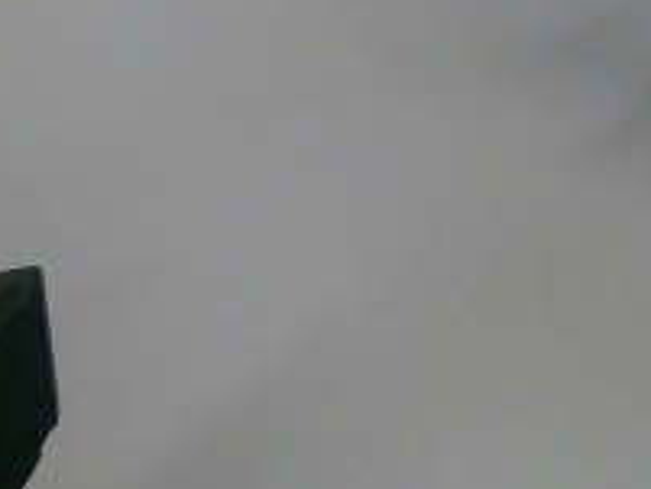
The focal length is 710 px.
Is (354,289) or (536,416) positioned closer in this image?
(536,416)

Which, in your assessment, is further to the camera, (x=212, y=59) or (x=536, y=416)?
(x=212, y=59)

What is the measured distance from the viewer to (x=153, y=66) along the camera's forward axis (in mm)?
366

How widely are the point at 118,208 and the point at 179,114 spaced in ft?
0.24

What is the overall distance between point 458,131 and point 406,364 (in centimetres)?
15.7

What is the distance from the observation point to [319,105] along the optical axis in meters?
0.36

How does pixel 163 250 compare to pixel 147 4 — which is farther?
pixel 147 4

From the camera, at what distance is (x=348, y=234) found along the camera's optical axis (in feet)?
0.97

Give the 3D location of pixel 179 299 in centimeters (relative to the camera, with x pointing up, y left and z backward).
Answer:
(-2.0, 5.4, -25.8)

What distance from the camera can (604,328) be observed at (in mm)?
279

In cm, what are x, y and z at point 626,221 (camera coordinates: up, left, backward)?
(1.1, -14.0, -33.1)

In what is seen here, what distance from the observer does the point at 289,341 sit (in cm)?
25.1

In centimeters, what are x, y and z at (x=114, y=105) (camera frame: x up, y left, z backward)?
(6.7, 10.2, -33.7)

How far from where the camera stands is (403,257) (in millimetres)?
291

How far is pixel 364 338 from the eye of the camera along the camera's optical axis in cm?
25.8

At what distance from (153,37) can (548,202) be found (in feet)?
0.75

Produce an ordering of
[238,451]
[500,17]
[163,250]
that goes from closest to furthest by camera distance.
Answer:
[238,451] → [163,250] → [500,17]

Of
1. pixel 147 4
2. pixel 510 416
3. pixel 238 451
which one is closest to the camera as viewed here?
pixel 238 451

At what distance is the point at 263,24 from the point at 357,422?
0.27m

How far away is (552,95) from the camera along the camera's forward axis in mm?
404

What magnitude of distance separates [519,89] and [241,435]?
0.27 m

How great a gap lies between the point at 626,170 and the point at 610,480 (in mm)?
185

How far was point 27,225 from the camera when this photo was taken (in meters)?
0.27
